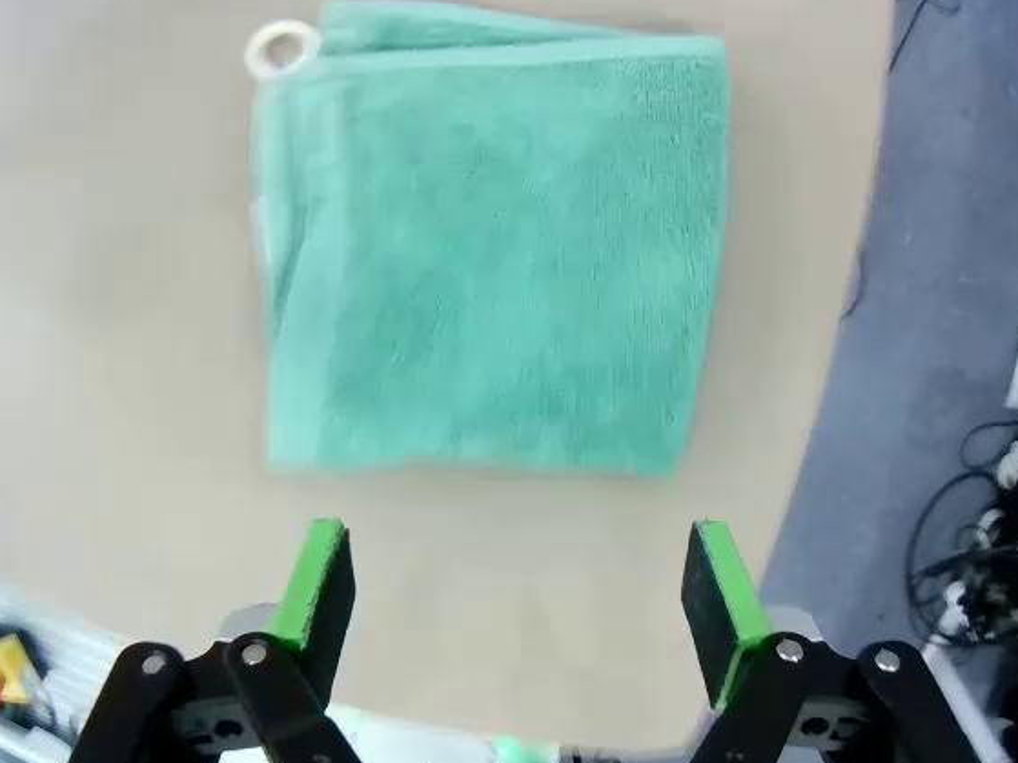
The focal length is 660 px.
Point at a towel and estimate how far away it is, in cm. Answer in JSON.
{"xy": [494, 239], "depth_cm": 24.8}
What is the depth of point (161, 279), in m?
0.282
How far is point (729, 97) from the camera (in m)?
0.245
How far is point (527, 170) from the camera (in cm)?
24.1
